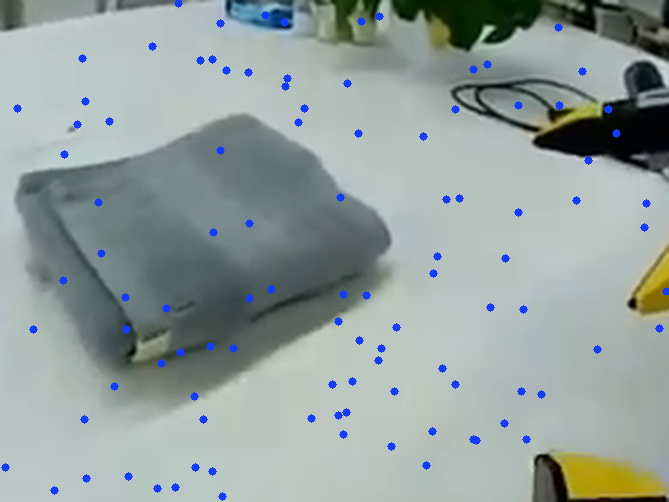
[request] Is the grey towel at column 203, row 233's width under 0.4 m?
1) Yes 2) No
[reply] 1
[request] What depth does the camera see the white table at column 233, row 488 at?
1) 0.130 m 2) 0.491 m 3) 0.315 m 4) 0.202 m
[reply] 4
